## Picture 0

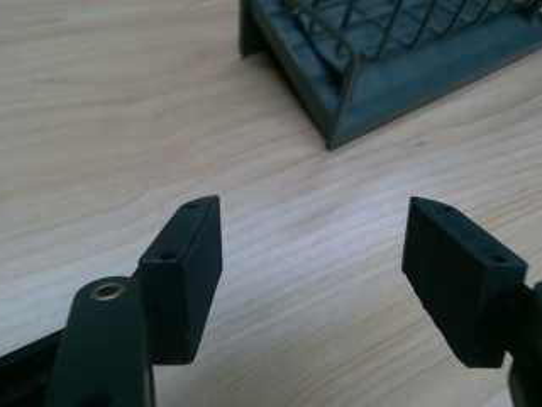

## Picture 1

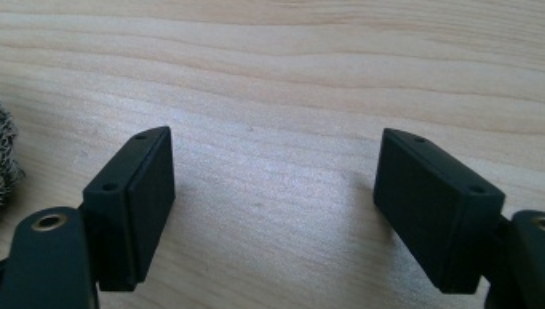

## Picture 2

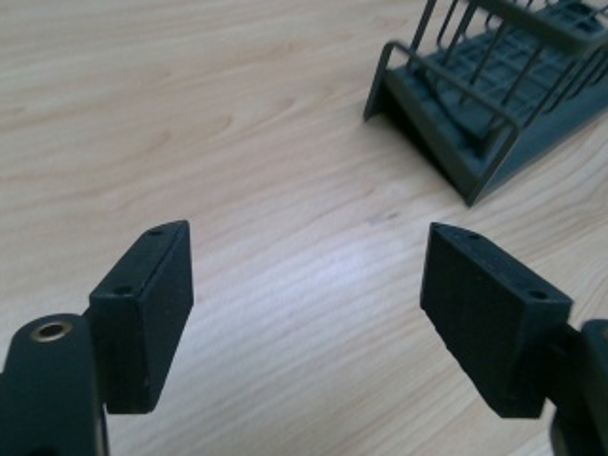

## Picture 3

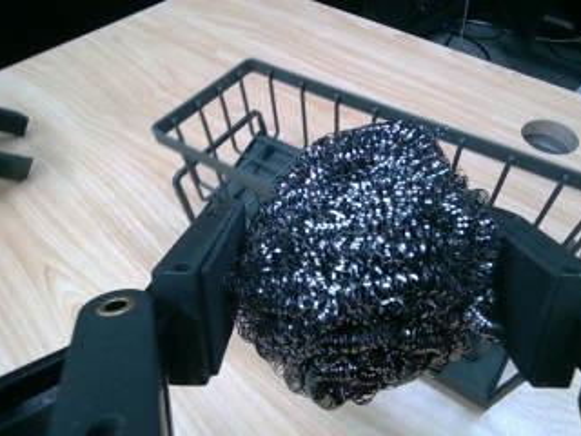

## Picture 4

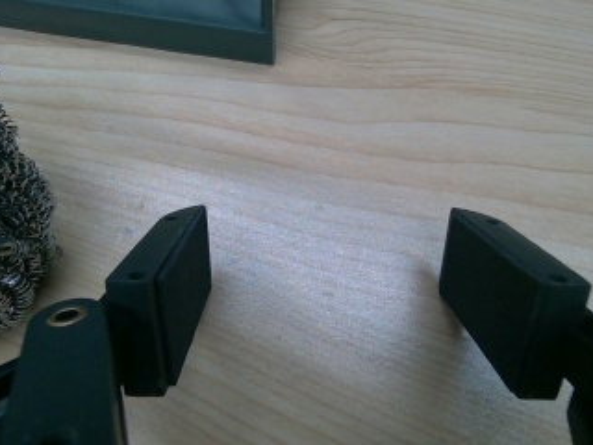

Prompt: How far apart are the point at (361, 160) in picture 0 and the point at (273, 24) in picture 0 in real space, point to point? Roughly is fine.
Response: 3 in.

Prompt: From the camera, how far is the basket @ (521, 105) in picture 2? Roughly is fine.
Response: 11 in.

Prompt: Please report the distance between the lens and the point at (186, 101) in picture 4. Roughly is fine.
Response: 5 in.

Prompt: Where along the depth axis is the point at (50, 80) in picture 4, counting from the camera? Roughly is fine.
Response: 6 in.

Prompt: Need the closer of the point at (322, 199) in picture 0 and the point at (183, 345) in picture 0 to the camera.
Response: The point at (183, 345) in picture 0.

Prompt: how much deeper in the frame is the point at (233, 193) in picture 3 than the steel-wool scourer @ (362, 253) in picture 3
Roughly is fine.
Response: 9 in.

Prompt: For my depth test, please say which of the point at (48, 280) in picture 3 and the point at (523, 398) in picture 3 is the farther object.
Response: The point at (48, 280) in picture 3.

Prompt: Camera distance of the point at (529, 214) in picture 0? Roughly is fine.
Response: 8 in.

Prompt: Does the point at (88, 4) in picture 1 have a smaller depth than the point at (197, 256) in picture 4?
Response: No.

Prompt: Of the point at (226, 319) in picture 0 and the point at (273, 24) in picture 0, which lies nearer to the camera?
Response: The point at (226, 319) in picture 0.

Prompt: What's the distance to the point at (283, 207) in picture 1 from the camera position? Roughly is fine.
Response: 4 in.

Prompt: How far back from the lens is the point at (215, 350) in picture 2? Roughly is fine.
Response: 7 in.

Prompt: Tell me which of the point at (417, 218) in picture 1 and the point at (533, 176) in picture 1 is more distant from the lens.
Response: The point at (533, 176) in picture 1.

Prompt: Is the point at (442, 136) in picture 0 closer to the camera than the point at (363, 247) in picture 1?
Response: No.

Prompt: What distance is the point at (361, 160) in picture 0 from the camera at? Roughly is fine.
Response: 8 in.

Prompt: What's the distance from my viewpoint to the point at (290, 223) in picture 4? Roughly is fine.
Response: 5 in.

